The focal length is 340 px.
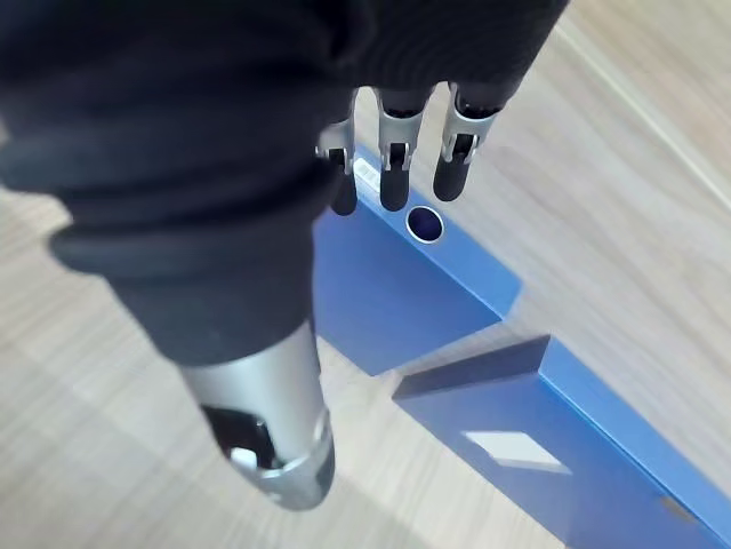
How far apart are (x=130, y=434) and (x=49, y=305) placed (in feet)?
0.494

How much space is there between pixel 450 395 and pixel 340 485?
0.162 metres

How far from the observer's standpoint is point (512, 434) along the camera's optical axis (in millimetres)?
315

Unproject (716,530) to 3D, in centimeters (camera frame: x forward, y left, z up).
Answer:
(24.4, -26.8, -18.0)

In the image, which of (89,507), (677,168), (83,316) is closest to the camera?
(677,168)

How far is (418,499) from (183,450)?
265mm

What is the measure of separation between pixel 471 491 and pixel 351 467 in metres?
0.163

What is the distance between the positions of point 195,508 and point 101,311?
8.51 inches

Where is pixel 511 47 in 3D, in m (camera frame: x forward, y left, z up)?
(0.059, -0.027, 0.041)

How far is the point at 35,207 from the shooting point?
368 mm

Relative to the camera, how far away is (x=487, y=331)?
0.912ft

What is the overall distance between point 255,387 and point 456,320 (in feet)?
0.699

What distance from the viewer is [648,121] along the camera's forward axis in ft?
0.473

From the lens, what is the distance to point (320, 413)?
0.294 ft

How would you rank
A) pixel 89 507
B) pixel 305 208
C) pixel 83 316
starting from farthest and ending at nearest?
1. pixel 83 316
2. pixel 89 507
3. pixel 305 208

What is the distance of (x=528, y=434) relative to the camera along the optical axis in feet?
0.976

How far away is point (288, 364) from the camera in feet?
0.248

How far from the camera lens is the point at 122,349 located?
0.351 meters

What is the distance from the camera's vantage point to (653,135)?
0.477 feet

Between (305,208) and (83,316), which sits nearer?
(305,208)

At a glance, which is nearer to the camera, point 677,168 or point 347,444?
point 677,168

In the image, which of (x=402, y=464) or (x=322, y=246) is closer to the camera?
(x=322, y=246)

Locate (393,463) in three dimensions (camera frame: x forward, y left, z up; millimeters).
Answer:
(407, -45, -207)
